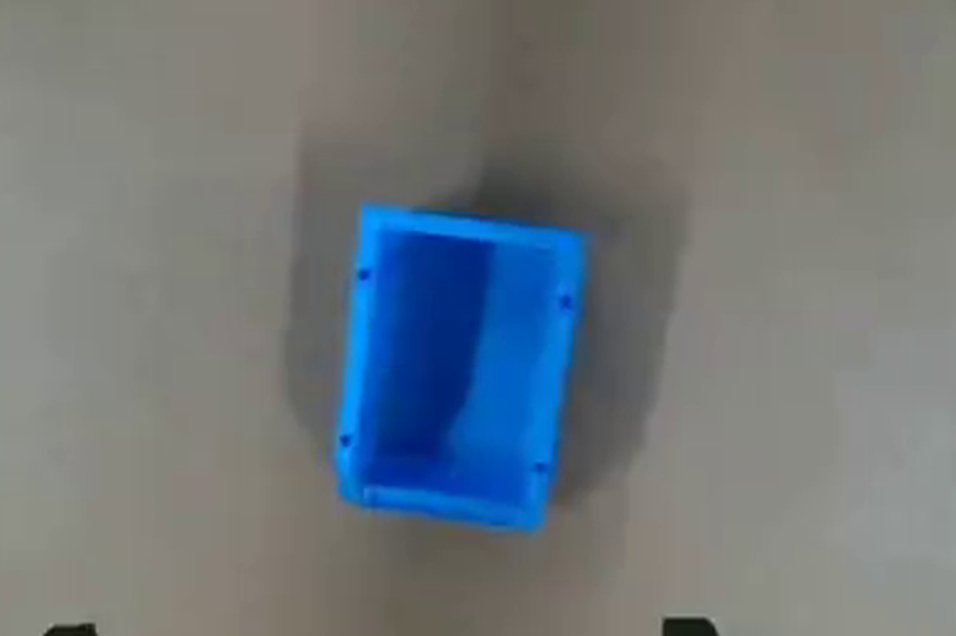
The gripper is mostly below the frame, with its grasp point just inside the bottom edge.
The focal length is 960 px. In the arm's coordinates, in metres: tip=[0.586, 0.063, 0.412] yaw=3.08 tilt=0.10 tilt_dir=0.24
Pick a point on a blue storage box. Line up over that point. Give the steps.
Blue storage box: at (465, 303)
Spot straight below the gripper: (500, 287)
Offset right in the image ~ -0.020 m
Offset up in the image ~ -0.009 m
Image right, in the arm's axes = (cos(yaw), sin(yaw)) = (cos(3.08), sin(3.08)) = (-0.998, 0.062)
Image up, in the arm's axes = (-sin(yaw), cos(yaw)) = (-0.062, -0.998)
Move = offset right * image right + offset up * image up = -0.020 * (-0.998, 0.062) + (-0.009) * (-0.062, -0.998) = (0.021, 0.008) m
New position = tip + move = (0.586, 0.063) + (0.021, 0.008) = (0.607, 0.071) m
Length of the move = sqrt(0.021**2 + 0.008**2) = 0.022 m
Lined up before the move (within 0.02 m)? 0.022 >= 0.02, so no
